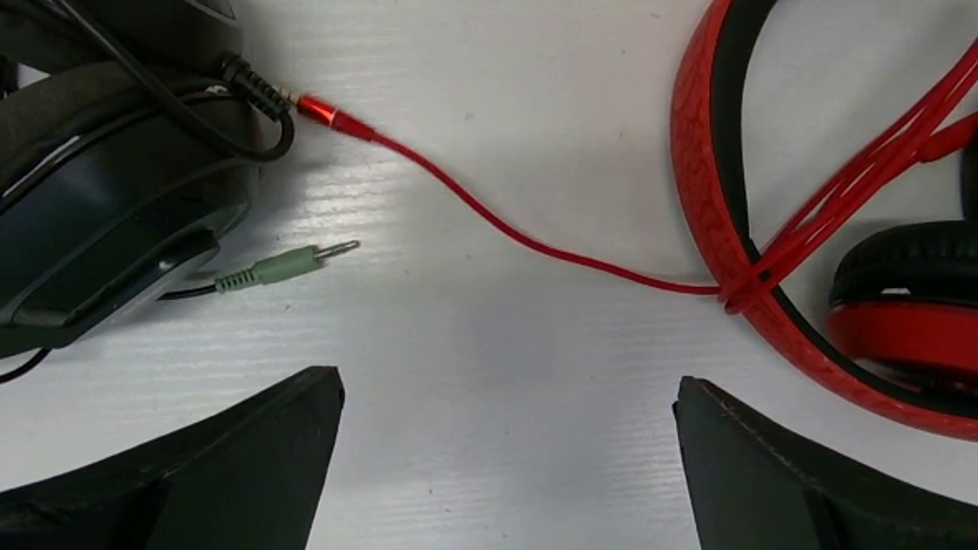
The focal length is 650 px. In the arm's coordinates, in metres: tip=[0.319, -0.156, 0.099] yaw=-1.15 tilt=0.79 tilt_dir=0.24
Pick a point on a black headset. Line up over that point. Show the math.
Black headset: pixel (130, 151)
Spot straight below the gripper: (472, 335)
Offset right in the image ≈ -0.082 m
Offset up in the image ≈ 0.053 m
Image right, in the arm's axes = (cos(yaw), sin(yaw)) = (cos(-1.15), sin(-1.15)) = (0.408, -0.913)
Image up, in the arm's axes = (-sin(yaw), cos(yaw)) = (0.913, 0.408)
Move = offset right × image right + offset up × image up = -0.082 × (0.408, -0.913) + 0.053 × (0.913, 0.408) = (0.015, 0.096) m
Goal = tip + move = (0.319, -0.156) + (0.015, 0.096) = (0.334, -0.060) m
Length of the move = √(0.015² + 0.096²) = 0.097 m
Lined up already (within 0.02 m)? 0.097 ≥ 0.02, so no
